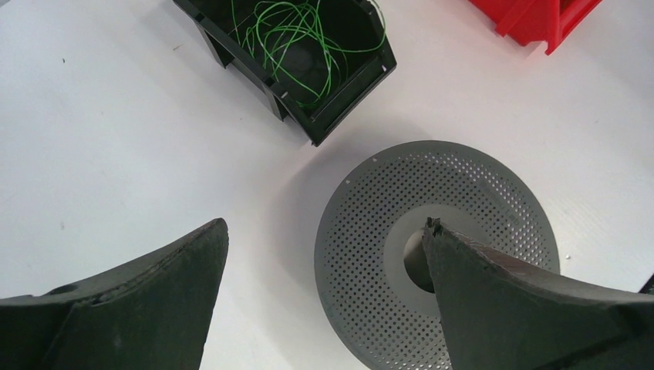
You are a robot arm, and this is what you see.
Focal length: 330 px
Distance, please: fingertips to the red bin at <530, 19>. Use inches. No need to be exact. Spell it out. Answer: Thirteen inches
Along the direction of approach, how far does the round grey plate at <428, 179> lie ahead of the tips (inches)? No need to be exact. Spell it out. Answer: Four inches
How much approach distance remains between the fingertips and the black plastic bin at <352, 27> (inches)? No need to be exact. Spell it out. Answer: Ten inches
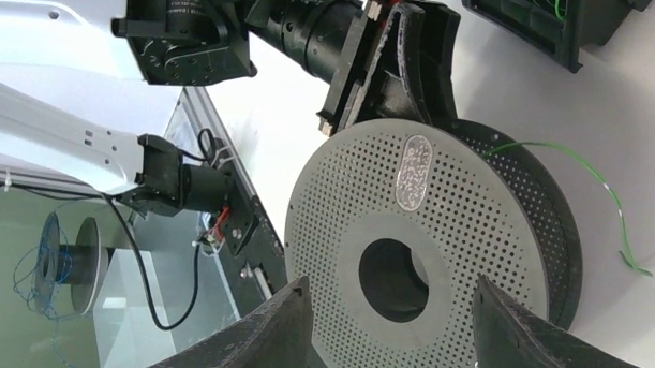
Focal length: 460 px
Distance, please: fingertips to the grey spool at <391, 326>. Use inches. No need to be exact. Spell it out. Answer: Six inches
